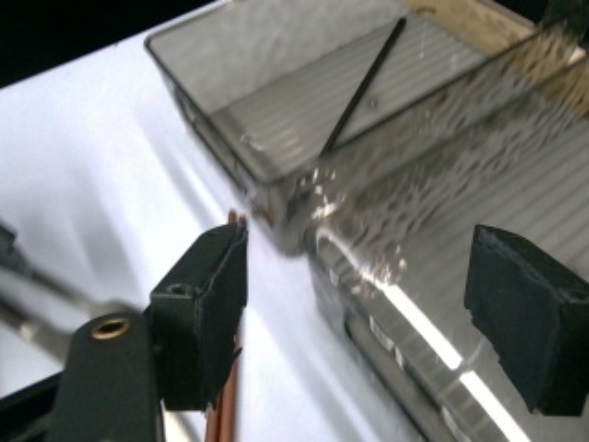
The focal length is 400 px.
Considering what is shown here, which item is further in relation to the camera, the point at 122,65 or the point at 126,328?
the point at 122,65

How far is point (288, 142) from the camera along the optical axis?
0.30 metres

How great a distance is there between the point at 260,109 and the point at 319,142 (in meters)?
0.06

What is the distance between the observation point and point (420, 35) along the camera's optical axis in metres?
0.35

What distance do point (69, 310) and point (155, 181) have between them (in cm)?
10.2

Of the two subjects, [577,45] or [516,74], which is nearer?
[516,74]

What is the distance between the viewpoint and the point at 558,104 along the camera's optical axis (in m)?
0.23

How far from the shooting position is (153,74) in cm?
36.3

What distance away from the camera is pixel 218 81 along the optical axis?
309 millimetres

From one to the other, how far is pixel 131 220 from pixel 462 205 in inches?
8.70

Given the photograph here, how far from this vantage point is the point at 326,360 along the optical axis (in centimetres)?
21.2

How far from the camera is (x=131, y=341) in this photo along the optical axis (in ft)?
0.21

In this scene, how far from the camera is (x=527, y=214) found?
0.24m

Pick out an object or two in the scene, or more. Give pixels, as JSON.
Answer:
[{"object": "clear bins", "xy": [315, 102]}]

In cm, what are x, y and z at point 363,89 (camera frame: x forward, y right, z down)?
(31.7, 5.5, -10.5)

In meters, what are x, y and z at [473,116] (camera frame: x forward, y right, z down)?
(0.250, 0.116, -0.067)

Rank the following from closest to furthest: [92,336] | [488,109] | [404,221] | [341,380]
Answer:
[92,336], [341,380], [404,221], [488,109]

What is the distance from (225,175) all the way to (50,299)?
131mm
